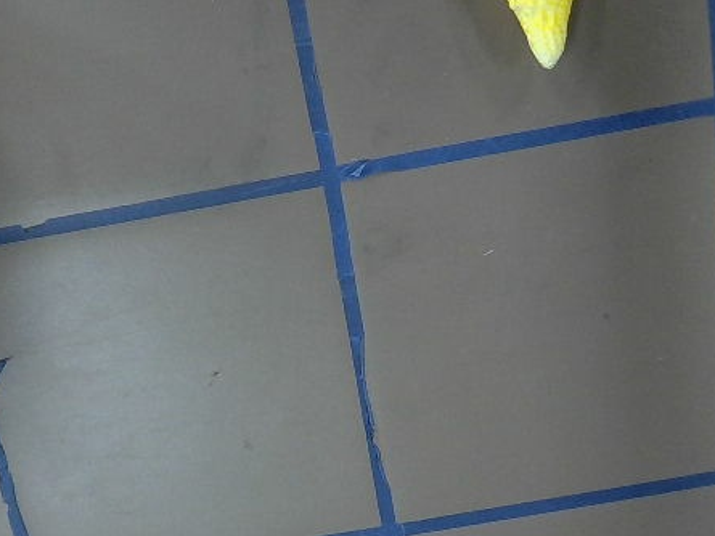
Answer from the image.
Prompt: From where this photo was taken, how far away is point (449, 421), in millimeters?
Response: That's 476 millimetres.

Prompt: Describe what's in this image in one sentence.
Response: A flat grey-brown surface is marked into a grid with blue tape, and the tapered tip of a yellow object pokes in at the top right.

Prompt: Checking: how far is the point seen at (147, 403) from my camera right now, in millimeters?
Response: Close to 468 millimetres.

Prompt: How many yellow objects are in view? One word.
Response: One

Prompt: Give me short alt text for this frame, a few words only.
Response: Blue tape grid with yellow object tip

